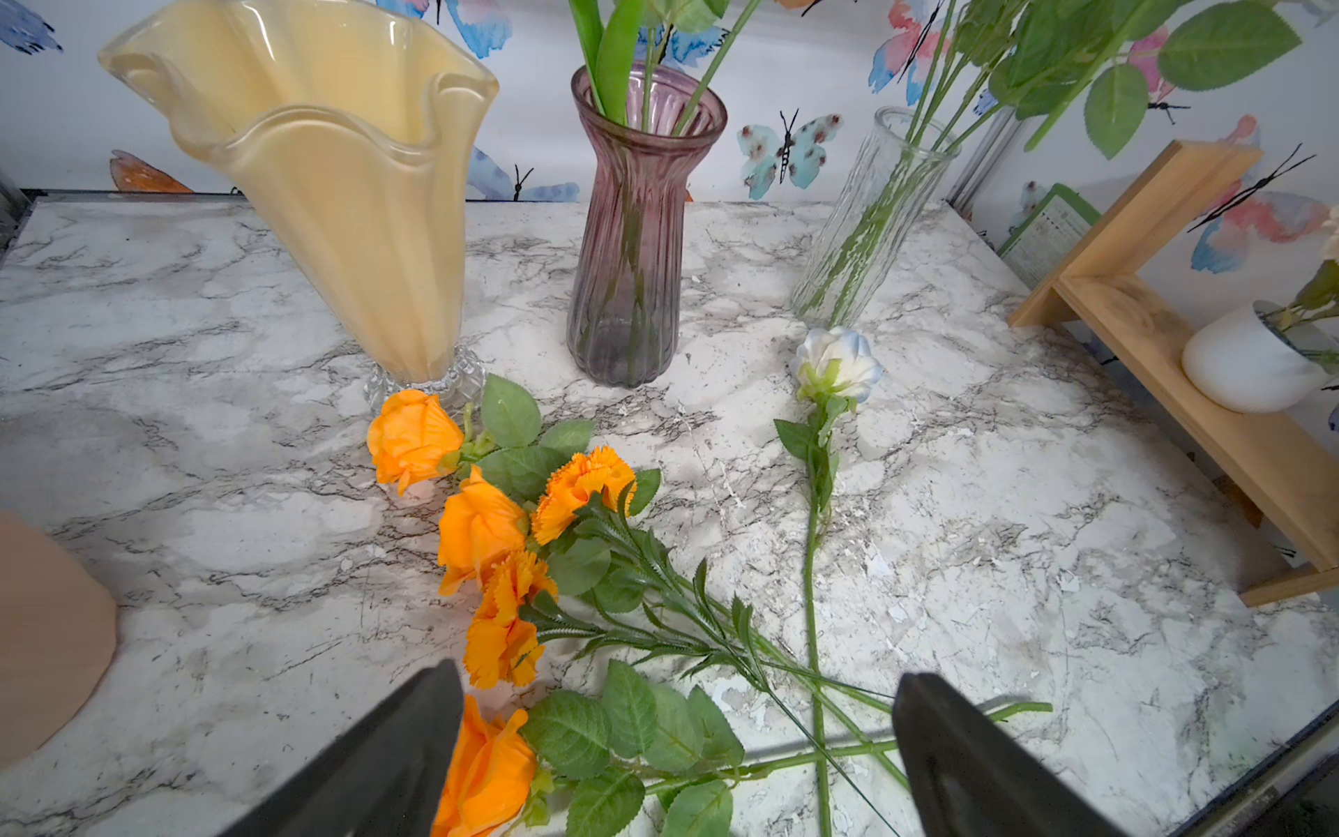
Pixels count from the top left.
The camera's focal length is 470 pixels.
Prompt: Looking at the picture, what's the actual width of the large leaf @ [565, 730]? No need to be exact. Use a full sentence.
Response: The large leaf @ [565, 730] is roughly 50 mm across.

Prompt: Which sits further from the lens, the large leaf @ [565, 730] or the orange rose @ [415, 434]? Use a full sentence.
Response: Between the orange rose @ [415, 434] and the large leaf @ [565, 730], the object deeper in the scene is the orange rose.

